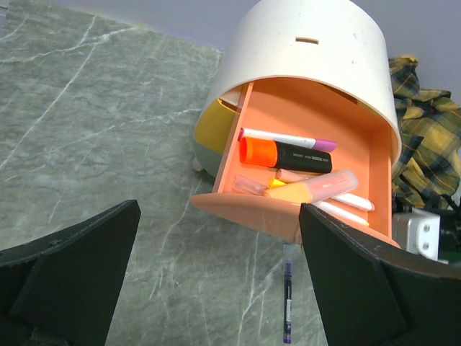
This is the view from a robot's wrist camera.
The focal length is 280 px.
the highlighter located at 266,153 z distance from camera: 26 cm.
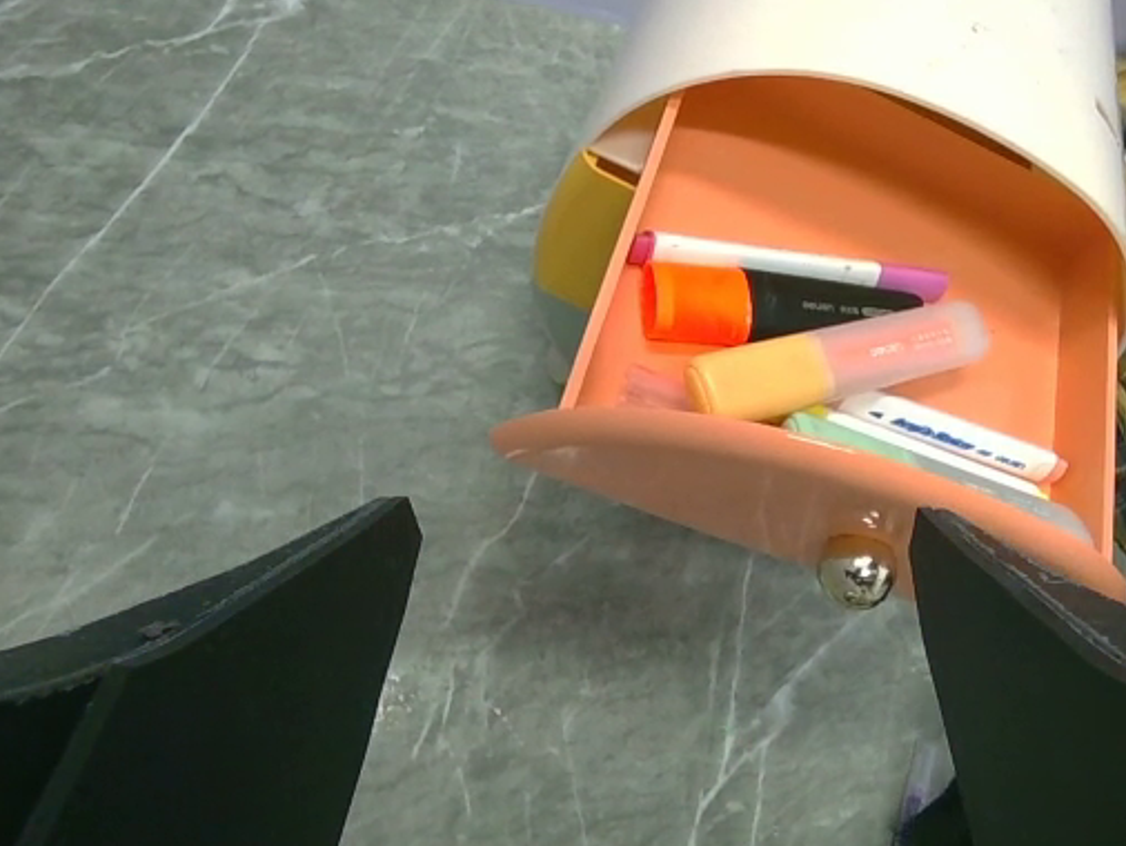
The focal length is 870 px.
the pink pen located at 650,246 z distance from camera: 28 cm.
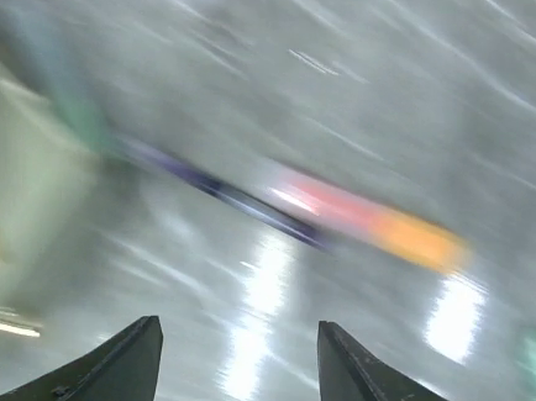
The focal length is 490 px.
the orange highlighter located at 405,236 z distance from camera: 26 cm.
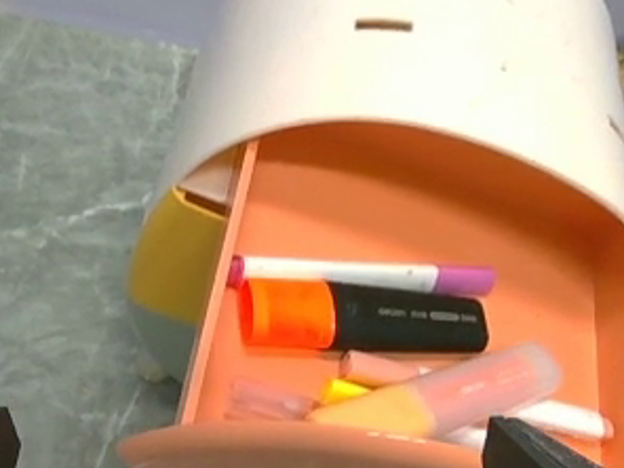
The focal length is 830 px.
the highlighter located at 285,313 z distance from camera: 30 cm.
